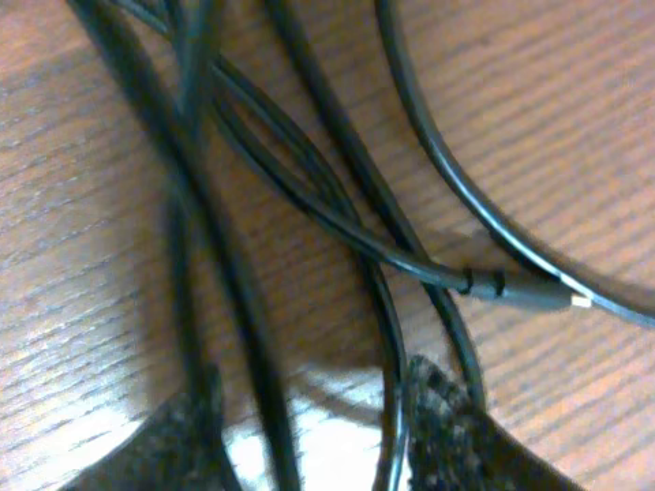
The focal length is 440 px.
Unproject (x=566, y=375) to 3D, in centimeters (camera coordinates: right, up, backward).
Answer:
(6.2, -3.4, -11.7)

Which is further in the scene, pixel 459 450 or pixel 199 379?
pixel 199 379

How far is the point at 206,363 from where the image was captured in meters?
0.10

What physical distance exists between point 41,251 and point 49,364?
1.02 inches

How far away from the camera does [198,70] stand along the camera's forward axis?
0.10 metres

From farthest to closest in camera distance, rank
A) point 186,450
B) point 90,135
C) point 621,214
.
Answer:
point 621,214 > point 90,135 > point 186,450

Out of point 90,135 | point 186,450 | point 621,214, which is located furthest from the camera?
point 621,214

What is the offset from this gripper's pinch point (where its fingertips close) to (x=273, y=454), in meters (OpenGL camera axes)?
(-0.008, -0.016, -0.012)

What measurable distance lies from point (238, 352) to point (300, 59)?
0.07m

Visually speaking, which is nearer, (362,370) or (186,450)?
(186,450)

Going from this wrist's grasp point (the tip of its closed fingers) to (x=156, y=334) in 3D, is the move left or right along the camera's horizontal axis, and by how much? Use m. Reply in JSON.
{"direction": "left", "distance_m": 0.034}

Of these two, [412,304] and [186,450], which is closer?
[186,450]

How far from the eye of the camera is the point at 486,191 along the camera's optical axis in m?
0.11

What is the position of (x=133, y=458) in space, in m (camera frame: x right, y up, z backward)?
(-0.027, -0.029, -0.059)

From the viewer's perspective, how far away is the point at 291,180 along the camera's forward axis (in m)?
0.10

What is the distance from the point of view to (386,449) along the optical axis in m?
0.11

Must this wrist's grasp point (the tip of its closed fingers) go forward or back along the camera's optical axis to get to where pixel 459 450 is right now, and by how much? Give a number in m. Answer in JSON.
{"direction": "back", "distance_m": 0.031}

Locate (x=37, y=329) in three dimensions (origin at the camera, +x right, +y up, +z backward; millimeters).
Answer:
(-65, -19, -96)

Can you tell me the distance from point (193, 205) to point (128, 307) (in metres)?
0.03

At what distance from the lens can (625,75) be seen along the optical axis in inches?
4.36

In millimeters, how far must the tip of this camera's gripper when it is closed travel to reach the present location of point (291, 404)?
13

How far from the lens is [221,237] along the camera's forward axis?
10.0 cm

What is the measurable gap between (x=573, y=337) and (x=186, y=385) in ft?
0.32

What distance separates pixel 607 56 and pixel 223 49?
0.09 metres

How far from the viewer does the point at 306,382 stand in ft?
0.35

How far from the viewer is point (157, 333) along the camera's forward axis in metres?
0.10

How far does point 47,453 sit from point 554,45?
0.15m
